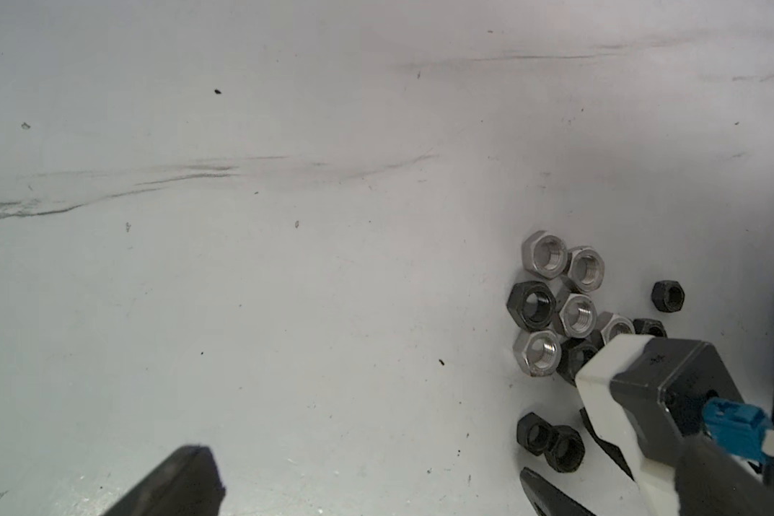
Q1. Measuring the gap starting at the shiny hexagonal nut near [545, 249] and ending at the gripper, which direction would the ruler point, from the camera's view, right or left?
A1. left

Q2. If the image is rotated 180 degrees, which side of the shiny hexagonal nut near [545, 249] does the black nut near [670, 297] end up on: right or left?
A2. left

